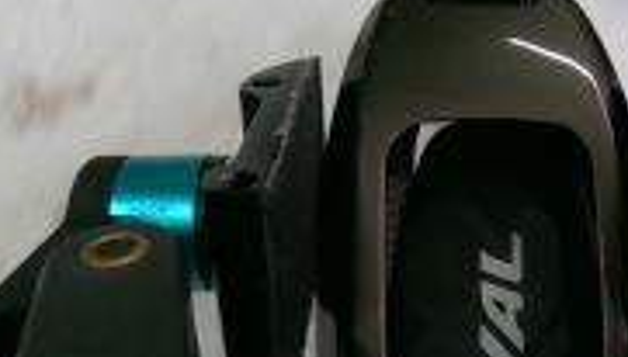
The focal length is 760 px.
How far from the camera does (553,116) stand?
0.093 metres

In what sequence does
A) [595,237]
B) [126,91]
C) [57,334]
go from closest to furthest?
1. [57,334]
2. [595,237]
3. [126,91]

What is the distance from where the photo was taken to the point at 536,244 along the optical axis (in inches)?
3.57

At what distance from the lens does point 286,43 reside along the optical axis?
193 mm

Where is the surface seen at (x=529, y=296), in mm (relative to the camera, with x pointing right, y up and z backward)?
(26, -14, -89)

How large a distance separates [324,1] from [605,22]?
0.074 meters

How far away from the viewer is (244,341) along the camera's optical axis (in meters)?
0.084

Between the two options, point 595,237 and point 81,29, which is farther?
point 81,29

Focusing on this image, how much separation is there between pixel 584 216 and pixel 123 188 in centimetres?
5.5

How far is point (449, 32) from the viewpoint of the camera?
0.101 meters

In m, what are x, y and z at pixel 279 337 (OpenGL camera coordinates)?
(-0.004, -0.018, -0.085)

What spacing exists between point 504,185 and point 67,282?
5.1cm

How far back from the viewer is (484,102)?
0.095m

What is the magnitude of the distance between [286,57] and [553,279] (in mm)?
116

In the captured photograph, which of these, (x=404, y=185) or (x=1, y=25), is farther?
(x=1, y=25)

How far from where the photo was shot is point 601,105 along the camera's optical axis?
0.094 m

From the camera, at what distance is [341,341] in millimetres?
94

